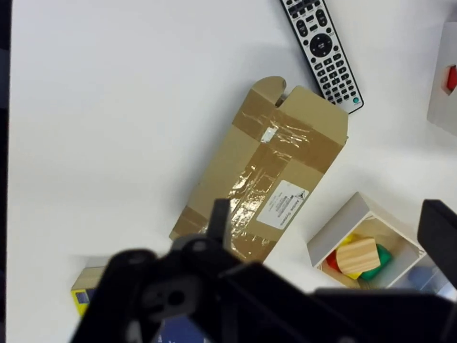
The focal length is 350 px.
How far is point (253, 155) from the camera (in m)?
0.47
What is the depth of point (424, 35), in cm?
48.2
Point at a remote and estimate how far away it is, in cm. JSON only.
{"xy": [322, 52], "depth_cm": 46.3}
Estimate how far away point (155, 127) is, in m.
0.52
